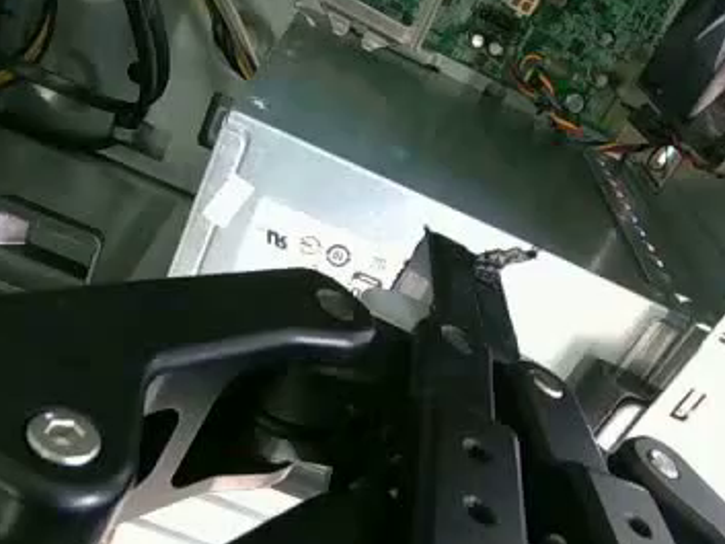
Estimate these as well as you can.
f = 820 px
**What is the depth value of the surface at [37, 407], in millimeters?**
74

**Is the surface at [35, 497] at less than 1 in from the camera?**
No

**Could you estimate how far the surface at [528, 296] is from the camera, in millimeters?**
226

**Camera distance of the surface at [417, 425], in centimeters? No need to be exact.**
9

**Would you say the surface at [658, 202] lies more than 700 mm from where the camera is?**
No

